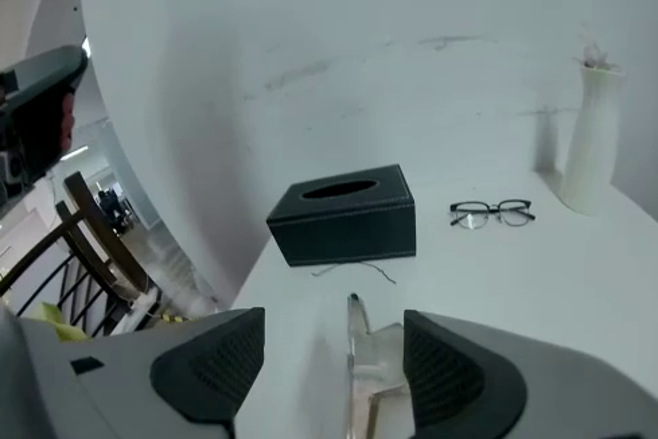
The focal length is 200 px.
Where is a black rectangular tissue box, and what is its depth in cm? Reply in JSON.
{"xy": [346, 218], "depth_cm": 25.7}
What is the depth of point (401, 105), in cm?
35.9
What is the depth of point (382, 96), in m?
0.357
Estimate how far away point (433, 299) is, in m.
0.217
